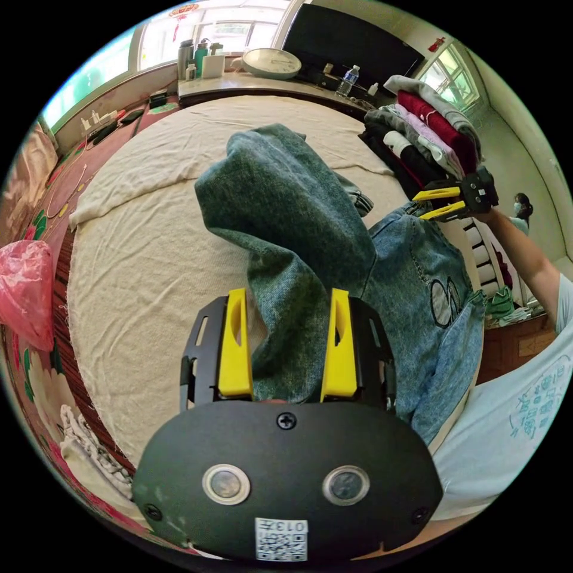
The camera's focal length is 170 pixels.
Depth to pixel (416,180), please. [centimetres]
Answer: Approximately 35.8 cm
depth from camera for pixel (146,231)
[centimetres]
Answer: Approximately 19.3 cm
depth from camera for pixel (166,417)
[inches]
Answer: Approximately 5.7 in
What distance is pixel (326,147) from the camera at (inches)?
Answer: Approximately 14.2 in
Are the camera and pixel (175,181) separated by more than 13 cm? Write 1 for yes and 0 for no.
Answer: 1
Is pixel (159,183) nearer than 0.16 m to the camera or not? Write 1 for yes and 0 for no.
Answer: 0
